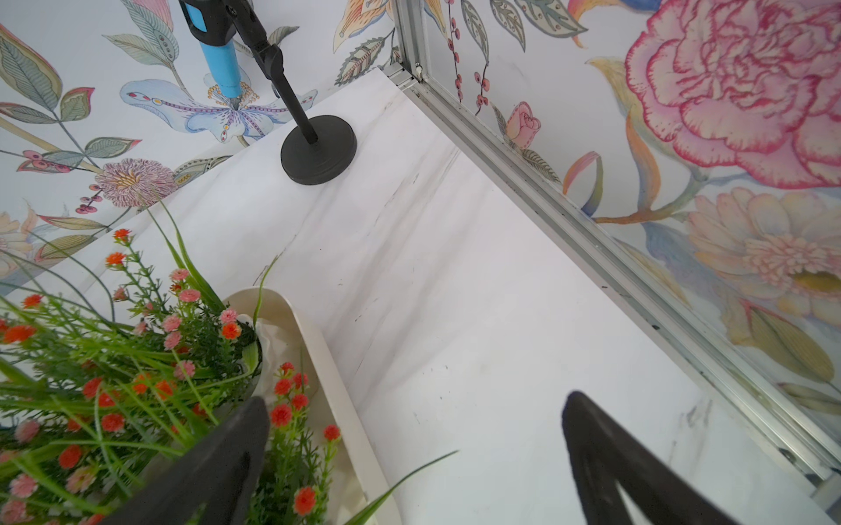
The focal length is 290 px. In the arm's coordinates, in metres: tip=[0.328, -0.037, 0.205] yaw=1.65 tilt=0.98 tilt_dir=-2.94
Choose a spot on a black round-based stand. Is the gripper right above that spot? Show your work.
Black round-based stand: pixel (318, 154)
Going straight down, the gripper lands at: (451, 423)
Gap right in the picture ≈ -0.163 m
Gap up in the picture ≈ 0.303 m
Picture right, in the arm's axes = (cos(yaw), sin(yaw)) = (cos(1.65), sin(1.65)) = (-0.079, 0.997)
Picture up, in the arm's axes = (-sin(yaw), cos(yaw)) = (-0.997, -0.079)
Move = gap right × picture right + gap up × picture up = -0.163 × (-0.079, 0.997) + 0.303 × (-0.997, -0.079) = (-0.289, -0.186) m
New position = tip + move = (0.328, -0.037) + (-0.289, -0.186) = (0.039, -0.223) m
Length of the move = √((-0.289)² + (-0.186)²) = 0.344 m
Lined up (within 0.02 m)? 0.344 ≥ 0.02, so no
